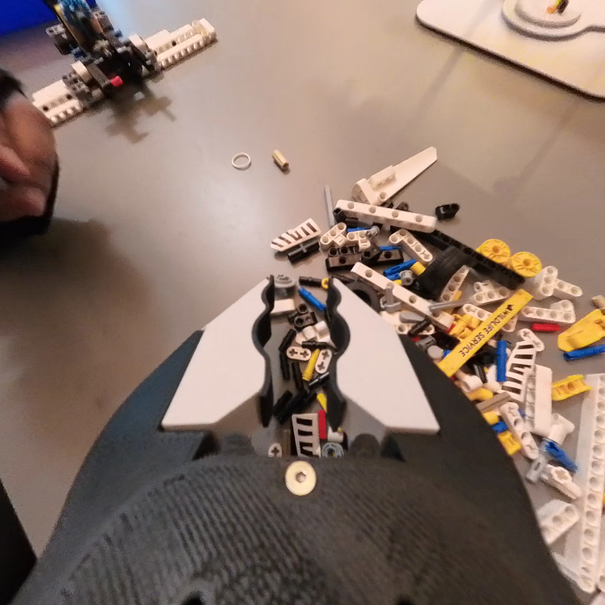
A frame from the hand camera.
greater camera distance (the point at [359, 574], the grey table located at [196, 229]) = the grey table located at [196, 229]
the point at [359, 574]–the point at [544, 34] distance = 0.437 metres
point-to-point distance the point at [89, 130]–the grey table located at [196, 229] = 0.164 metres
